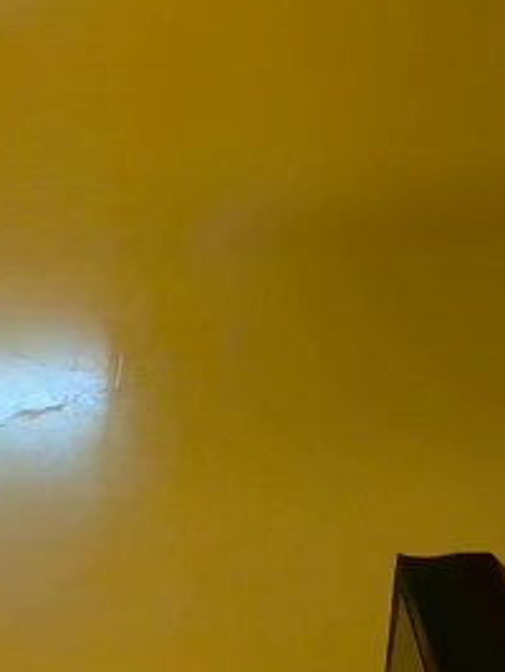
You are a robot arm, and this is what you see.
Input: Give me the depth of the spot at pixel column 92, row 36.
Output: 0.195 meters, roughly.
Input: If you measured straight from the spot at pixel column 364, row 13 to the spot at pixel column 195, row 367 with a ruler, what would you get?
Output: Close to 0.093 meters.
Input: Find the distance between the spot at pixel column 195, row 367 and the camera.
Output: Estimated at 0.242 meters.
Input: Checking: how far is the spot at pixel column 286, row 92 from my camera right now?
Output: 0.204 meters.
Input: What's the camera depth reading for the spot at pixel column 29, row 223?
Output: About 0.218 meters from the camera.
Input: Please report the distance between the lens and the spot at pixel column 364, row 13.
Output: 0.196 meters from the camera.
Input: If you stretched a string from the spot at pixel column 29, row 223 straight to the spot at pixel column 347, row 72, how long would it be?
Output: They're about 0.077 meters apart.
